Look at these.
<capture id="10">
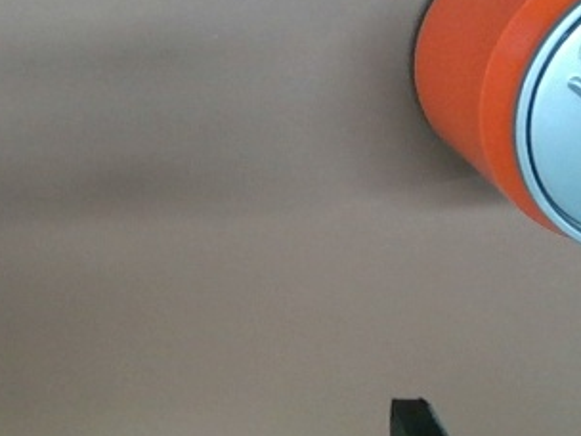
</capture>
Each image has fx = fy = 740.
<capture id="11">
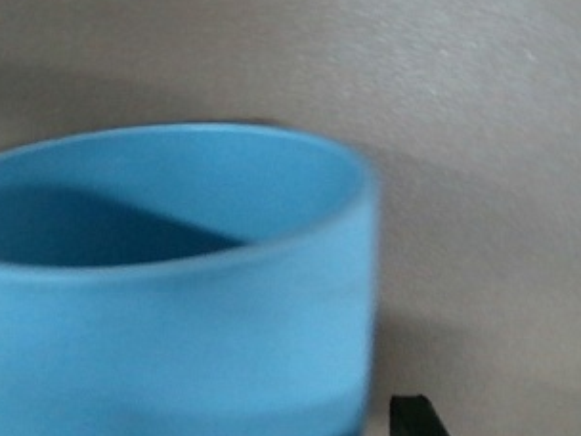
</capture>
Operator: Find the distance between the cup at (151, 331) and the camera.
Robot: Approximately 102 mm.
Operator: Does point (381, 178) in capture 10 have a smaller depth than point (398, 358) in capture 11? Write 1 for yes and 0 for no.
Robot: 0
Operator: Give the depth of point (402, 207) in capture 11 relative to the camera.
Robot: Approximately 164 mm.
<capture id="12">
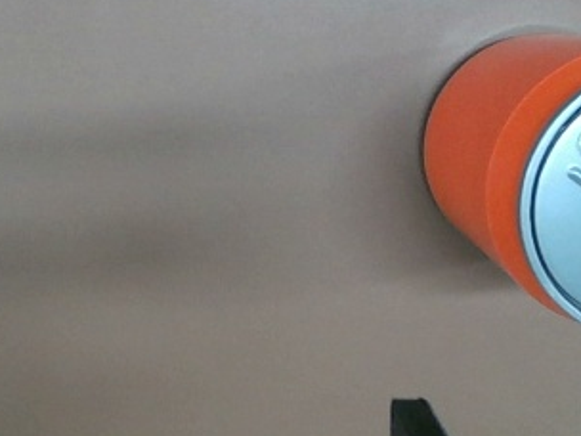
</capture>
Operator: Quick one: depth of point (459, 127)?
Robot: Approximately 540 mm.
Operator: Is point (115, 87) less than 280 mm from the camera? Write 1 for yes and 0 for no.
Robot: 0
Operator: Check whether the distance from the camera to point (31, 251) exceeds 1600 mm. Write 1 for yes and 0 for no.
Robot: 0
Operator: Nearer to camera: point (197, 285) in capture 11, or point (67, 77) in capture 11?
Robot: Point (197, 285) in capture 11.
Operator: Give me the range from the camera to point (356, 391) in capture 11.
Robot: Approximately 133 mm.
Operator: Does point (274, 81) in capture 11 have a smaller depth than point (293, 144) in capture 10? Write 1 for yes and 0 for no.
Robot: 1
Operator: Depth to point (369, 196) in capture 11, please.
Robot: Approximately 133 mm.
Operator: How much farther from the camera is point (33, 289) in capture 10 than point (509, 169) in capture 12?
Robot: 205 mm.
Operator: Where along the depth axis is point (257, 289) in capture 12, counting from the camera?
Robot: Approximately 660 mm.
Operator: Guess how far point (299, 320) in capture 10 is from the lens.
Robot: Approximately 681 mm.
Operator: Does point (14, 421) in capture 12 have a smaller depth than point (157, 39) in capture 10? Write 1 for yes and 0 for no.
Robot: 0
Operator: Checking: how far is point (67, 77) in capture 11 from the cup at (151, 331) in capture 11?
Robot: Approximately 71 mm.
